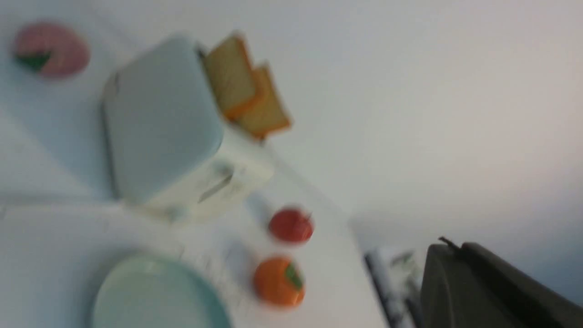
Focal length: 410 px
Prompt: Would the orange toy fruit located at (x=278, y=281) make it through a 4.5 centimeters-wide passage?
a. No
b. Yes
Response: a. No

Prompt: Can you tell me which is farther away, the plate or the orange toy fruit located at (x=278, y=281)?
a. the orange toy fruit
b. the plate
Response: a. the orange toy fruit

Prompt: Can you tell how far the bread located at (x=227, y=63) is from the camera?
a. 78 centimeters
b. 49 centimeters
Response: b. 49 centimeters

